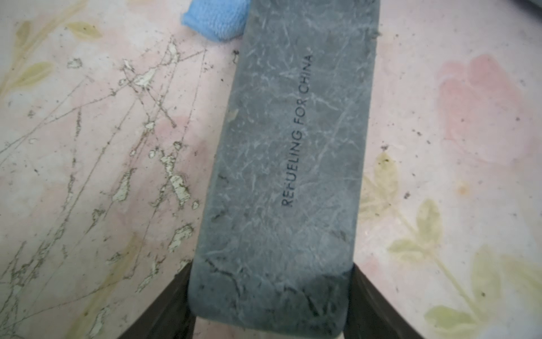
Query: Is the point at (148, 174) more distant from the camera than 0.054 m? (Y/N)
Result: Y
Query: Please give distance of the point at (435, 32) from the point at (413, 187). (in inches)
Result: 3.8 in
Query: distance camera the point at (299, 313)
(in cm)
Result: 7.5 cm
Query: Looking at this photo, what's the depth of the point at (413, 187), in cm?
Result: 11.2 cm
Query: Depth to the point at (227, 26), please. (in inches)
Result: 4.6 in
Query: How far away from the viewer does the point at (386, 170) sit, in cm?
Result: 11.3 cm
